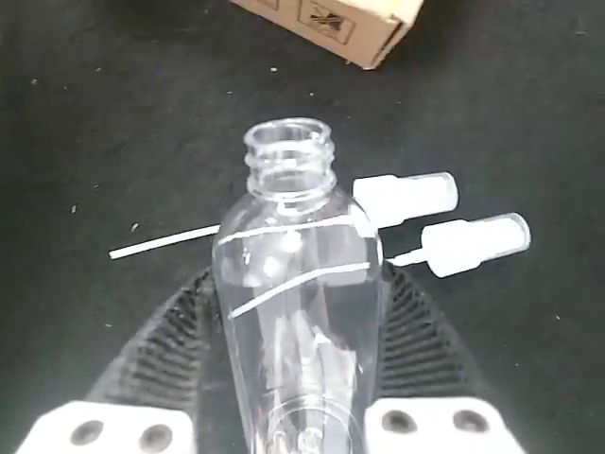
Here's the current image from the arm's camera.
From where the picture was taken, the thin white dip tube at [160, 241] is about 19.6 centimetres away.
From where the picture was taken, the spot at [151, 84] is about 19.5 centimetres away.
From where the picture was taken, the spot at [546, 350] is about 20.8 centimetres away.
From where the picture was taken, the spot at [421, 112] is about 20.2 centimetres away.
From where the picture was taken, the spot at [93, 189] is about 19.3 centimetres away.
